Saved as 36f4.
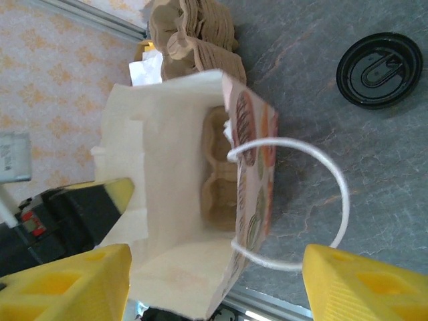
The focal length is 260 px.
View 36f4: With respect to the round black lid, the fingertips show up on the left side of the frame.
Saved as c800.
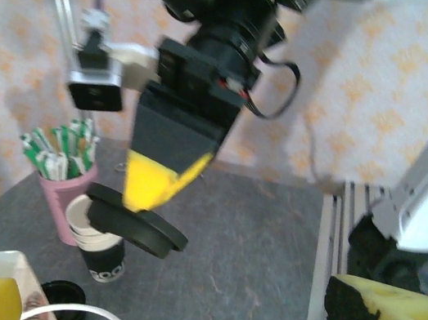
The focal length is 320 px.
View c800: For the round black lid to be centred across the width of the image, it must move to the right.
